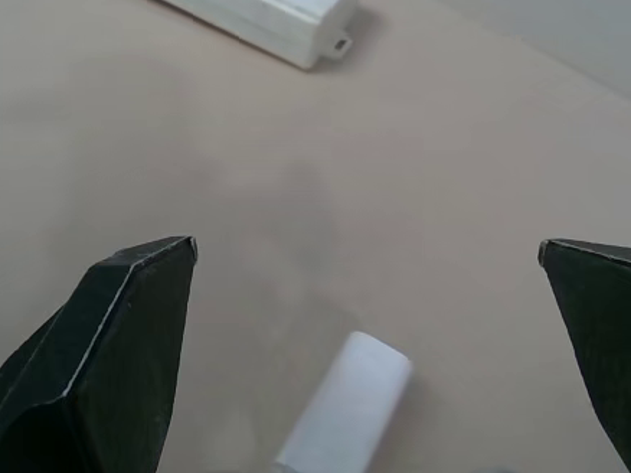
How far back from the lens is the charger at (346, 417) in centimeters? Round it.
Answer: 20
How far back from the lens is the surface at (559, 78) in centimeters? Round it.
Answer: 35
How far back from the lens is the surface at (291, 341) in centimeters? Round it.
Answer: 22
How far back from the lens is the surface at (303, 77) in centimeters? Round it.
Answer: 30
